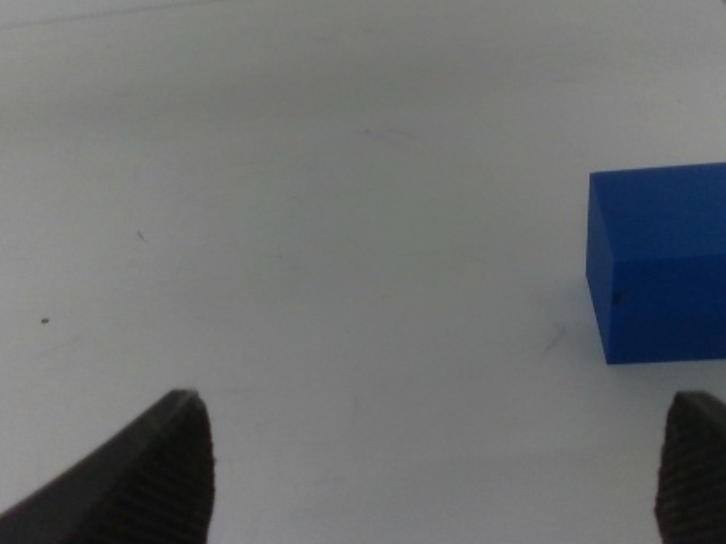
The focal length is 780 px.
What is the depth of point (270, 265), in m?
0.354
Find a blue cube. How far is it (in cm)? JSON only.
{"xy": [678, 261], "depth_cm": 25.5}
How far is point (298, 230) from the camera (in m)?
0.372
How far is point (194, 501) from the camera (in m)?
0.108
